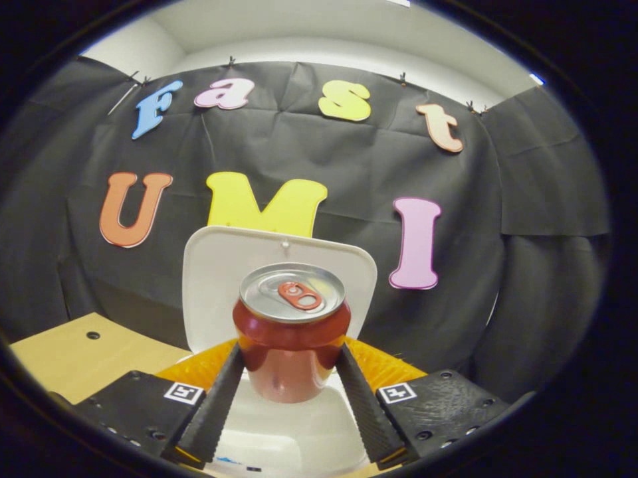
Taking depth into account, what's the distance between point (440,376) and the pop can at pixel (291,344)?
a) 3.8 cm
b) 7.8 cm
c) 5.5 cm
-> b
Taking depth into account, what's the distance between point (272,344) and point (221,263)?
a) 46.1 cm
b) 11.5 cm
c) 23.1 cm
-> b
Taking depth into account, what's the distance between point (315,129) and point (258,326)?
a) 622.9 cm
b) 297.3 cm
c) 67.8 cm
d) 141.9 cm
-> c
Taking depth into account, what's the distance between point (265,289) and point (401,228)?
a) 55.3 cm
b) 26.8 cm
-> a
